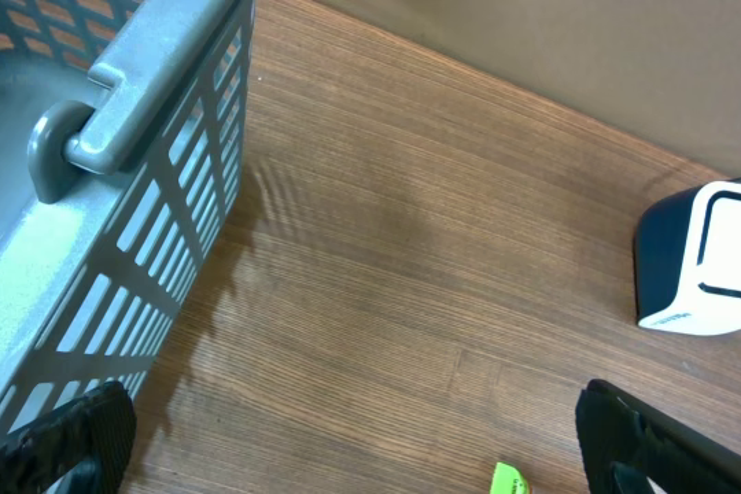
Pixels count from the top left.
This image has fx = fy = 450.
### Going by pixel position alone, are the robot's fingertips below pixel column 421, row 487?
No

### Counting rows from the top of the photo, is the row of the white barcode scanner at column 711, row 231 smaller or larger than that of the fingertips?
Smaller

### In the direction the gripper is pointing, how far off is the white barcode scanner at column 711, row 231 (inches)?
Roughly 10.1 inches

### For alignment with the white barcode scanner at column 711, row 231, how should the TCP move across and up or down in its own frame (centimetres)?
Right by 28.6 centimetres; down by 7.3 centimetres

